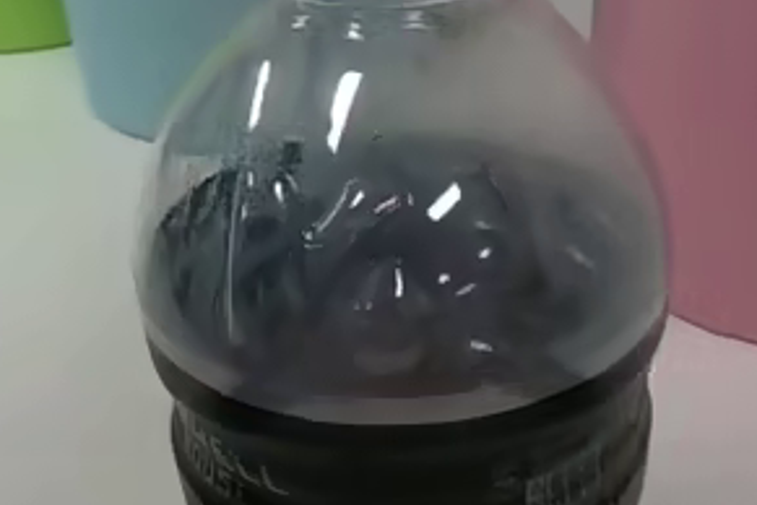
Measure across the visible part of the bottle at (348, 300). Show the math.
True size ~ 6.2 cm
Endpoints: (141, 300), (664, 300)
Size in pixels = 664 - 141 = 523 px
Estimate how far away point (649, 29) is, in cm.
29.1
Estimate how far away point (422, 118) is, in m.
0.104
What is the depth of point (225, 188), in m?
0.109
